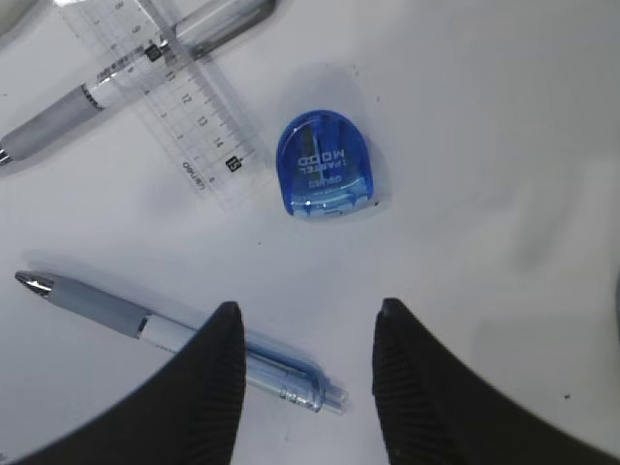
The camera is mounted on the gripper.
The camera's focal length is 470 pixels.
40 centimeters — is the spot at (x=509, y=123) closer than that to the camera?
(1) No
(2) Yes
Answer: (2) Yes
7 centimeters — is the spot at (x=239, y=345) closer than that to the camera?
(1) No
(2) Yes
Answer: (1) No
31 centimeters — is the spot at (x=323, y=116) closer than that to the camera?
(1) No
(2) Yes
Answer: (2) Yes
25 centimeters — is the spot at (x=314, y=16) closer than that to the camera?
(1) No
(2) Yes
Answer: (2) Yes
9 centimeters — is the spot at (x=101, y=75) closer than that to the camera?
(1) No
(2) Yes
Answer: (1) No
9 centimeters — is the spot at (x=572, y=128) closer than that to the camera?
(1) No
(2) Yes
Answer: (1) No
Checking: how far is the spot at (x=40, y=384) from my camera right now?
(1) 44.1 centimeters
(2) 30.4 centimeters
(3) 14.5 centimeters
(4) 21.0 centimeters
Answer: (4) 21.0 centimeters
What is the direct line distance between the spot at (x=239, y=345) and the spot at (x=509, y=123)?
(1) 15.1 centimeters
(2) 9.9 centimeters
Answer: (1) 15.1 centimeters
